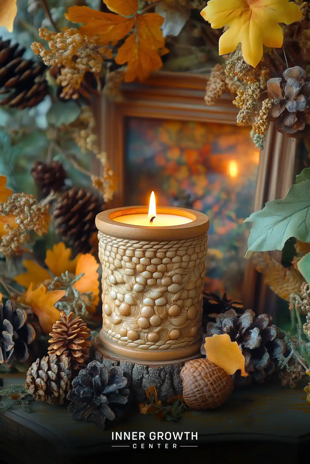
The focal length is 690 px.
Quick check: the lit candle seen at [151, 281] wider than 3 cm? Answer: yes
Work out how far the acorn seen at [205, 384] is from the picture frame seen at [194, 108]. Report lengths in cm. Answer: Around 22.4 cm, point to point.
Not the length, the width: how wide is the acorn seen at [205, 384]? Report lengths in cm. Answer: It measures about 3.5 cm.
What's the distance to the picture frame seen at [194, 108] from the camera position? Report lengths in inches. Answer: About 22.3 in.
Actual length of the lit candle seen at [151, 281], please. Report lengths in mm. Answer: It's about 121 mm long.
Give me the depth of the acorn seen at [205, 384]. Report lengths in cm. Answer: Estimated at 47.8 cm.
